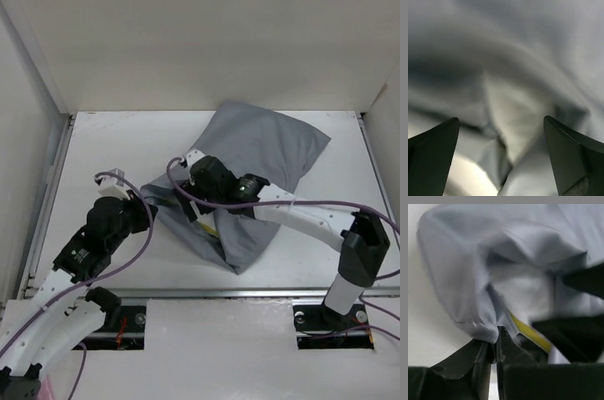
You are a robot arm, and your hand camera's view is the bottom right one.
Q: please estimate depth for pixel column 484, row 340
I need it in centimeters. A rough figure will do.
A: 11
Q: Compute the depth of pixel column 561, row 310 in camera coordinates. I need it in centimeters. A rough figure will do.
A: 30
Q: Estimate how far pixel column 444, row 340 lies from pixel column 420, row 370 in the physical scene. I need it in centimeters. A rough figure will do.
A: 30
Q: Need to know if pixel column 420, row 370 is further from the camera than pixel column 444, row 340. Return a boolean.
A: False
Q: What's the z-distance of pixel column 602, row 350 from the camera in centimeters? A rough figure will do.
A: 18
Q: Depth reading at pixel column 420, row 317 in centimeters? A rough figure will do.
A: 31
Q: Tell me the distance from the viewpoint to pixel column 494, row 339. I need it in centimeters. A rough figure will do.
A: 11
